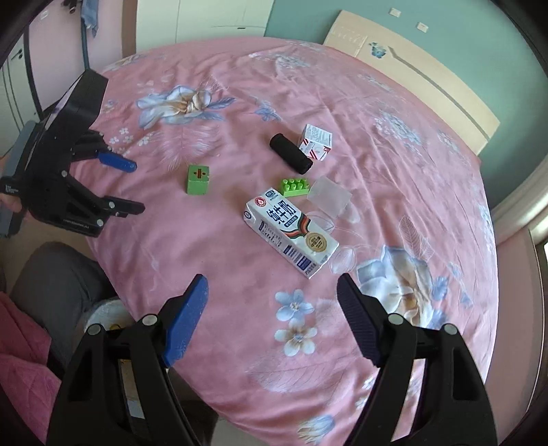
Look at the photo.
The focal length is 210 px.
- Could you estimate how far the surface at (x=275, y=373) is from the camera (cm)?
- 19.3 cm
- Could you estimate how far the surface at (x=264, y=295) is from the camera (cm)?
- 23.3 cm
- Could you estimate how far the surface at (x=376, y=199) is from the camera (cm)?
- 38.3 cm
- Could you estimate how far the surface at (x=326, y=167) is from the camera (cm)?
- 39.1 cm
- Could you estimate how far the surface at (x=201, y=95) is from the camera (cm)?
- 43.1 cm
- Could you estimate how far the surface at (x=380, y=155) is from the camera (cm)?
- 47.0 cm
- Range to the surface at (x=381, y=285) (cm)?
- 27.7 cm
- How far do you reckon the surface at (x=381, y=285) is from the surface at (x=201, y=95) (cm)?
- 55.4 cm
